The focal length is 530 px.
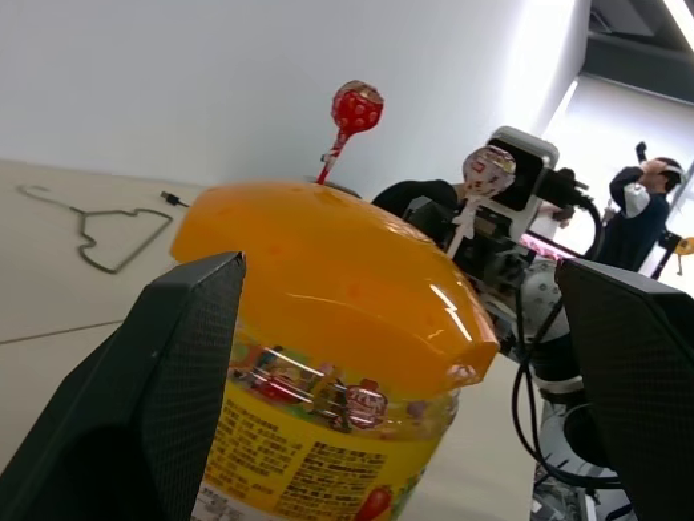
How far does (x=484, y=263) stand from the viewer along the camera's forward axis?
13.21 inches

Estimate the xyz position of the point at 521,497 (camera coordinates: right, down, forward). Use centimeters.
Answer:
(17.1, 23.3, 51.0)

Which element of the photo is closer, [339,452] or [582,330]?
[582,330]

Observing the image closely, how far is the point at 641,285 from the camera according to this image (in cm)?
7.8

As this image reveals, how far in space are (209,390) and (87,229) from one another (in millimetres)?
588

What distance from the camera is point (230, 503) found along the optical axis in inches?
6.87

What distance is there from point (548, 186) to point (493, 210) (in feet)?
0.118

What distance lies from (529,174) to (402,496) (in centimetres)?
20.5

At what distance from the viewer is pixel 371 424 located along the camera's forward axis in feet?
0.555

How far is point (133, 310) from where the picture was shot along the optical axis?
71mm

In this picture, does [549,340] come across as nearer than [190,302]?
No

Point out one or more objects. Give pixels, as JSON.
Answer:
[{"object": "person", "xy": [638, 214]}]

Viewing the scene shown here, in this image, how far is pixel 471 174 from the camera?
27.2cm

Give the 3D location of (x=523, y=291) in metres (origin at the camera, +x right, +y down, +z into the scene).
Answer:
(0.124, 0.022, 0.365)

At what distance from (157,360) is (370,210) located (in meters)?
0.148

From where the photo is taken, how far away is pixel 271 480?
170 mm

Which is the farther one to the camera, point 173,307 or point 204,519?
point 204,519

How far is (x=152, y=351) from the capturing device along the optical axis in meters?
0.064
